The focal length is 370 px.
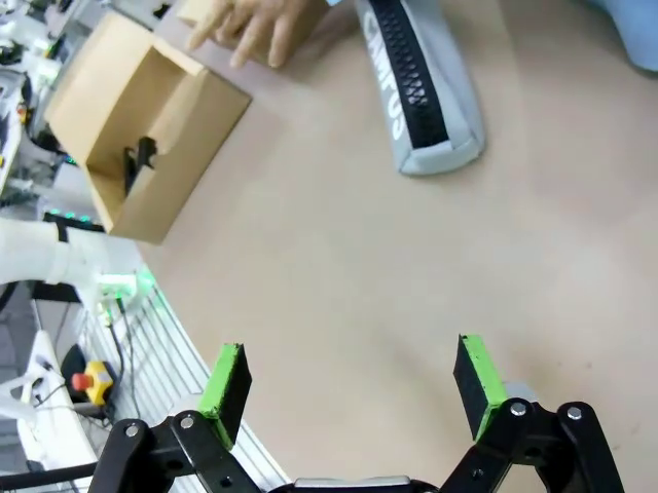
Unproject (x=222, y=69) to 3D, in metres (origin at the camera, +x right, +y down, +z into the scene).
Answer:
(-0.154, -0.271, 0.487)

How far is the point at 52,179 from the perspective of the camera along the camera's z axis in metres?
1.843

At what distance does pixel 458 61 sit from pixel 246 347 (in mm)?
358

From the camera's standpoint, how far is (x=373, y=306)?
0.336 meters

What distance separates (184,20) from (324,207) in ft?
1.118

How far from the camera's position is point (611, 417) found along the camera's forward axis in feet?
0.726

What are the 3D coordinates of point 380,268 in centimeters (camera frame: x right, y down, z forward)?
(4.7, 1.2, 33.7)

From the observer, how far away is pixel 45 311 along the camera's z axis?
2.629m

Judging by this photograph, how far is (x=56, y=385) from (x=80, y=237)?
1.335ft

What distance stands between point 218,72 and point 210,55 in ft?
0.173

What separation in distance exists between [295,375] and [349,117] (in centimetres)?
27.1

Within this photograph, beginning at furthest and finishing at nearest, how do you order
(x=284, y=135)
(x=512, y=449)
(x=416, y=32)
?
1. (x=284, y=135)
2. (x=416, y=32)
3. (x=512, y=449)

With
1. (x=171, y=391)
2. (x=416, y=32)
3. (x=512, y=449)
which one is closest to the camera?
(x=512, y=449)

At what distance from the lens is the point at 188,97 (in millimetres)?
387

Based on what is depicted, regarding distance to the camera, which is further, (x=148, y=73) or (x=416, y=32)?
(x=148, y=73)

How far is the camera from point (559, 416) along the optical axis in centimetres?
8.3

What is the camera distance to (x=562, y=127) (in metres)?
0.269

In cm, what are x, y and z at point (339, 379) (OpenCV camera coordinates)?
(1.1, 11.8, 34.2)

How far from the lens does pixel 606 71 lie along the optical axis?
24.9 cm

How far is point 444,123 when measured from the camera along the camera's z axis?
0.253m

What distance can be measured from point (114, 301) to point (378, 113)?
0.649 m

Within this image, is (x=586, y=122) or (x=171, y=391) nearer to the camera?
(x=586, y=122)

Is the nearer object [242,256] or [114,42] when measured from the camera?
[242,256]
